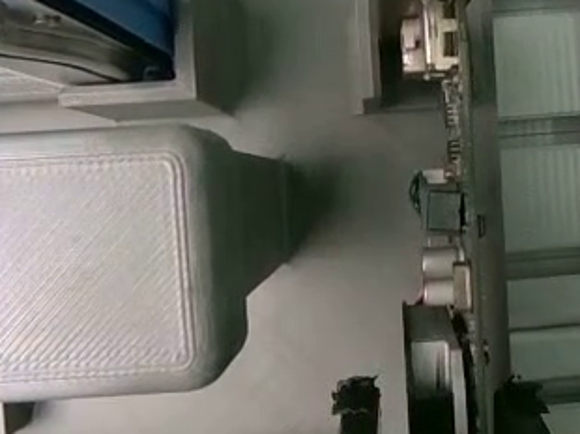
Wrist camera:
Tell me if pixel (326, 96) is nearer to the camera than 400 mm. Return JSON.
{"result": true}
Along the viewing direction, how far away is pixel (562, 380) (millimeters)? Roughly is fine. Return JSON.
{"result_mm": 216}
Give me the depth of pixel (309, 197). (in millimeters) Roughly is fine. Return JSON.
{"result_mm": 218}
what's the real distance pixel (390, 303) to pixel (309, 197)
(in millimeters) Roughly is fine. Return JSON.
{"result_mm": 39}
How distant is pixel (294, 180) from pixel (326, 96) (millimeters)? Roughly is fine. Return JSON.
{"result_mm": 26}
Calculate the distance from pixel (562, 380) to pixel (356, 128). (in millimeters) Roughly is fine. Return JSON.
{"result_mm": 99}
